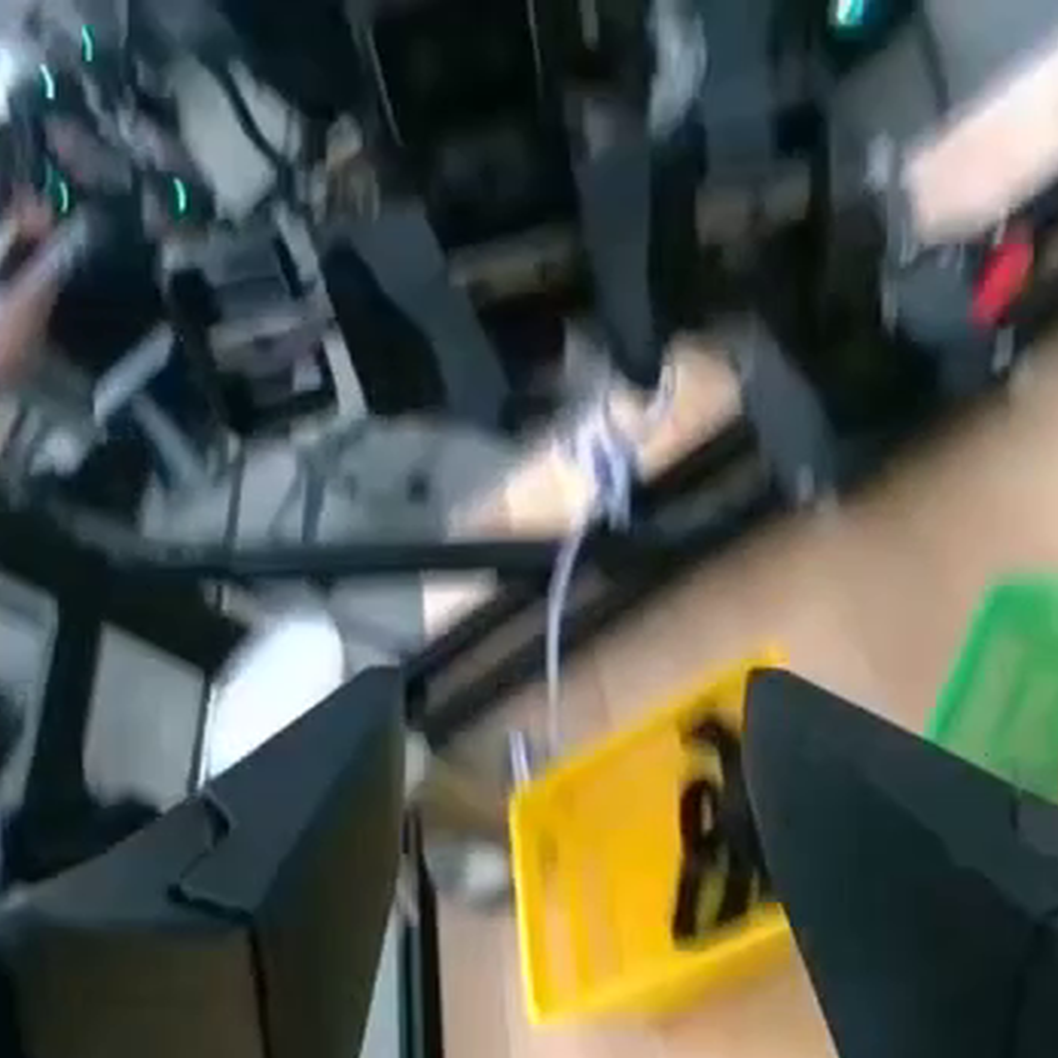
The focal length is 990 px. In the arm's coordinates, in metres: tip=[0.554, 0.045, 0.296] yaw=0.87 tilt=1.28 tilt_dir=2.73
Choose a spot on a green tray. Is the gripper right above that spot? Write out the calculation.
Green tray: at (1047, 681)
Where the gripper would land: right of the image
Gap right in the image ≈ -0.001 m
Gap up in the image ≈ 0.156 m
Image right, in the arm's axes = (cos(yaw), sin(yaw)) = (cos(0.87), sin(0.87)) = (0.645, 0.764)
Image up, in the arm's axes = (-sin(yaw), cos(yaw)) = (-0.764, 0.645)
Move = gap right × image right + gap up × image up = -0.001 × (0.645, 0.764) + 0.156 × (-0.764, 0.645) = (-0.120, 0.100) m
Goal = tip + move = (0.554, 0.045) + (-0.120, 0.100) = (0.434, 0.145) m
Length of the move = √((-0.120)² + 0.100²) = 0.156 m
Lined up (within 0.02 m)? 0.156 ≥ 0.02, so no
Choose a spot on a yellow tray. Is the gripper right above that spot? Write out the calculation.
Yellow tray: at (635, 855)
Where the gripper would land: right of the image
Gap right in the image ≈ -0.196 m
Gap up in the image ≈ 0.166 m
Image right, in the arm's axes = (cos(yaw), sin(yaw)) = (cos(0.87), sin(0.87)) = (0.645, 0.764)
Image up, in the arm's axes = (-sin(yaw), cos(yaw)) = (-0.764, 0.645)
Move = gap right × image right + gap up × image up = -0.196 × (0.645, 0.764) + 0.166 × (-0.764, 0.645) = (-0.253, -0.043) m
Goal = tip + move = (0.554, 0.045) + (-0.253, -0.043) = (0.301, 0.002) m
Length of the move = √((-0.253)² + (-0.043)²) = 0.257 m
Lined up (within 0.02 m)? 0.257 ≥ 0.02, so no
